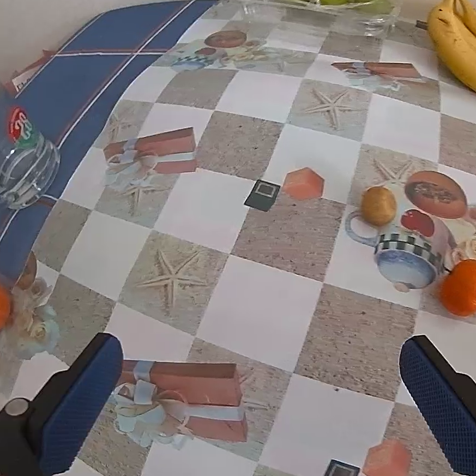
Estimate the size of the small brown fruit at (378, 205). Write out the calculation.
Real size ≈ 2.9 cm
Edge pixels: (378, 185), (378, 227)
Size in pixels = 227 - 185 = 42 px
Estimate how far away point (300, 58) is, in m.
0.319
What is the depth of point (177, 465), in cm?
17.3
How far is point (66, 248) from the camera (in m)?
0.255
